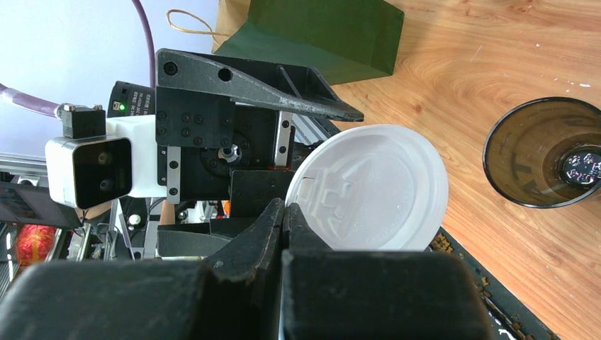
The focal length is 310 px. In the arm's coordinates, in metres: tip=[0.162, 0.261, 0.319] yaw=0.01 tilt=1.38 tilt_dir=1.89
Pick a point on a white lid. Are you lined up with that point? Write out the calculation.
White lid: pixel (368, 190)
Going straight down, the gripper lands at: (340, 211)
Offset right in the picture ~ 0.009 m
Offset up in the picture ~ 0.011 m
Picture right, in the arm's axes = (cos(yaw), sin(yaw)) = (cos(0.01), sin(0.01)) = (1.000, 0.010)
Picture up, in the arm's axes = (-sin(yaw), cos(yaw)) = (-0.010, 1.000)
Move = offset right * picture right + offset up * picture up = 0.009 * (1.000, 0.010) + 0.011 * (-0.010, 1.000) = (0.009, 0.011) m
New position = tip + move = (0.162, 0.261) + (0.009, 0.011) = (0.171, 0.272) m
Distance to move = sqrt(0.009**2 + 0.011**2) = 0.014 m
Lined up (within 0.02 m)? 0.014 < 0.02, so yes
